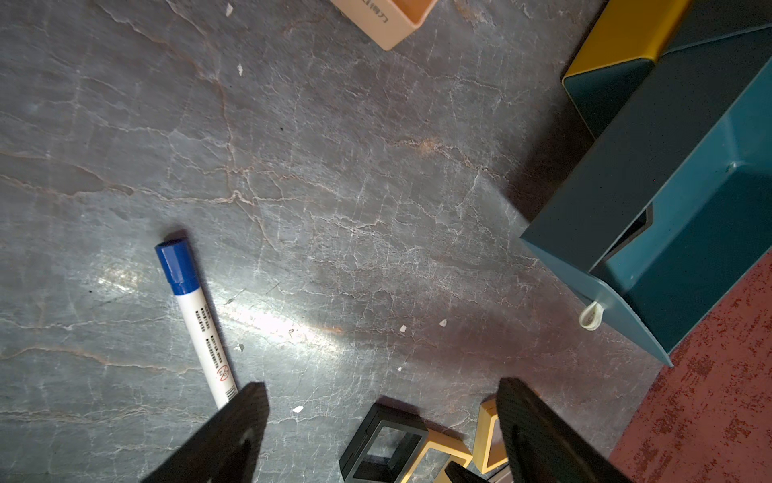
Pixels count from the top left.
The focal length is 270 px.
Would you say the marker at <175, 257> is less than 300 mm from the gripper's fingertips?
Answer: yep
